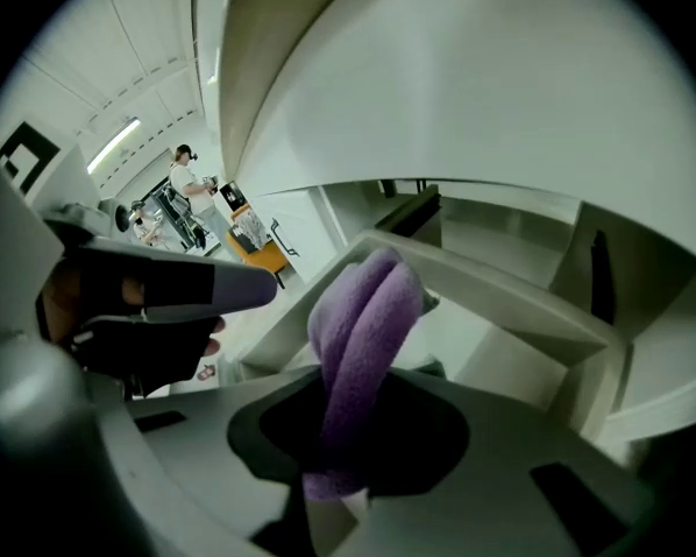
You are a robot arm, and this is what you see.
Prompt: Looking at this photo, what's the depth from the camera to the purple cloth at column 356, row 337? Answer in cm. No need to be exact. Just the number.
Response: 8

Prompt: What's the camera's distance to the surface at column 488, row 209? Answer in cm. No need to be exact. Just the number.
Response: 41

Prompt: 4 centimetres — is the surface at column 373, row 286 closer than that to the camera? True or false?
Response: False.

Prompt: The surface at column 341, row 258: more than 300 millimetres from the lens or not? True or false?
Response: False.

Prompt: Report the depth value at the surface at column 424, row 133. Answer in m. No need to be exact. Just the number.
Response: 0.05

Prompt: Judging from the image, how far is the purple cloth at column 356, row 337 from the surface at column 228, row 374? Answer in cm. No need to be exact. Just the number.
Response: 16

